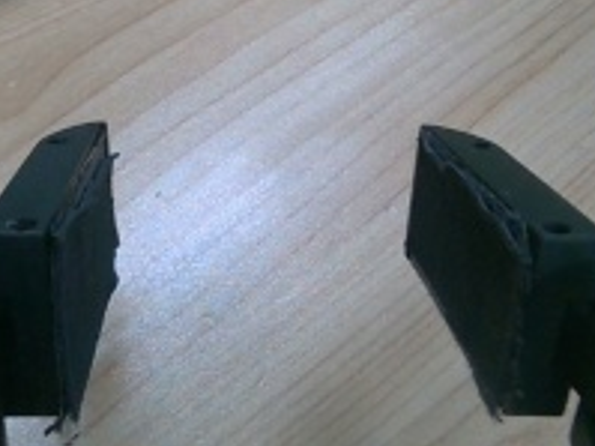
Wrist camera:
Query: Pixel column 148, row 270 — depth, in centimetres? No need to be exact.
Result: 13 cm, roughly.
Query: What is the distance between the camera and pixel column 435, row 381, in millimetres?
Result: Maybe 139 mm.
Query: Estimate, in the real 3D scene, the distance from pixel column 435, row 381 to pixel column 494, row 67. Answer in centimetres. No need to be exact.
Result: It's about 9 cm.
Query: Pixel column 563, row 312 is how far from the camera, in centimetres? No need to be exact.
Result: Roughly 8 cm from the viewpoint.
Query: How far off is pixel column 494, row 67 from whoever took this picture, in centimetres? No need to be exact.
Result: It's about 18 cm away.
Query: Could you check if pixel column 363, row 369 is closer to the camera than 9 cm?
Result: no
